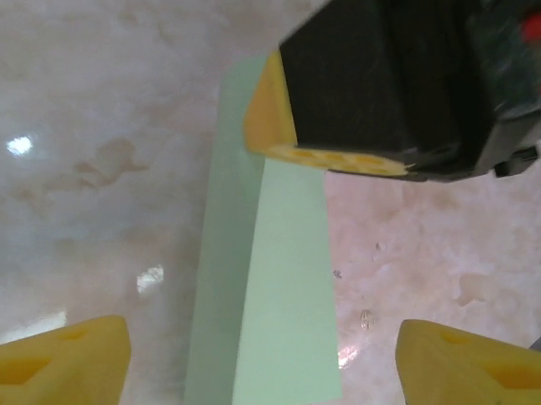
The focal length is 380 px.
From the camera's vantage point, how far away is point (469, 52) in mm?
82

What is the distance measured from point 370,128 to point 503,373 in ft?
0.200

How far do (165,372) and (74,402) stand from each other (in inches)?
6.81

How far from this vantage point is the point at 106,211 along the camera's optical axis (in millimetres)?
231

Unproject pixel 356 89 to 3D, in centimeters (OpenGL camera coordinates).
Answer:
(2.3, 3.0, -10.1)

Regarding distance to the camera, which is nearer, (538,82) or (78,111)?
(538,82)

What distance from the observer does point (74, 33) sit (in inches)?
9.67

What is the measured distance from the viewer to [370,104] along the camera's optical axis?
0.099 meters

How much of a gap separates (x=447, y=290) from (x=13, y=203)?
32.6 centimetres

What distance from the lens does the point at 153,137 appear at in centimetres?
25.2

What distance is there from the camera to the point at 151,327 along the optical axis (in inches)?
8.94

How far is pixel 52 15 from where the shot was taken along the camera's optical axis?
0.243 meters

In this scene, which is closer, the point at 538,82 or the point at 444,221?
the point at 538,82

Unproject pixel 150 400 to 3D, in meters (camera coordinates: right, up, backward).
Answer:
(-0.071, -0.117, -0.219)

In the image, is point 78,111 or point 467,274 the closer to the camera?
point 78,111

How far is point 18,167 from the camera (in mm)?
217
